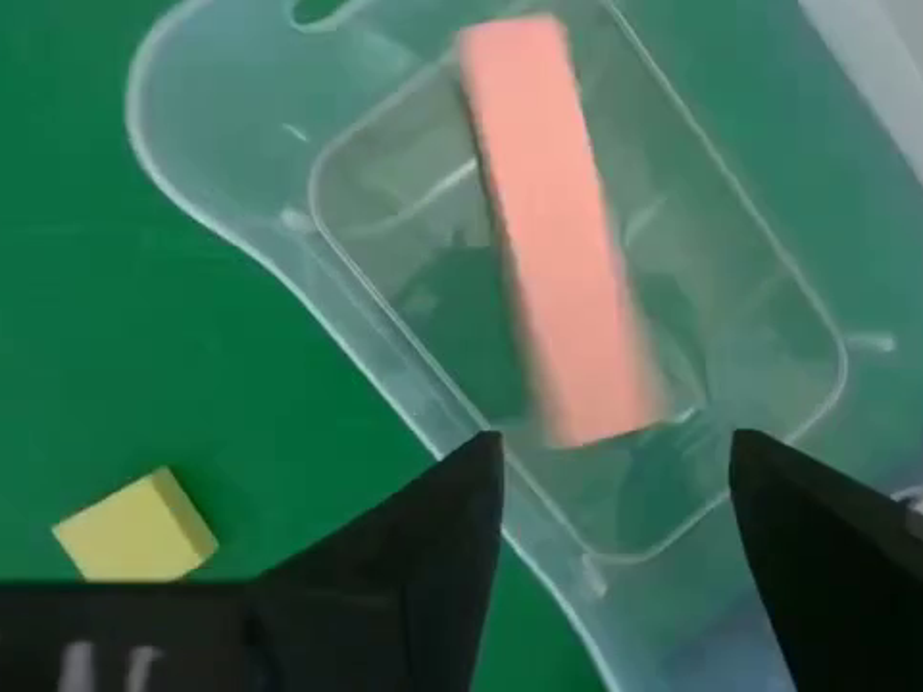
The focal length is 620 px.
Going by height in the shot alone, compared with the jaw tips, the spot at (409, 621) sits lower.
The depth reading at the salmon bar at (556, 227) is 17.2 centimeters.
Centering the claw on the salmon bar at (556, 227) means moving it 1.0 centimeters to the left and 2.6 centimeters up.
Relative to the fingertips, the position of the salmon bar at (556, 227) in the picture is higher.
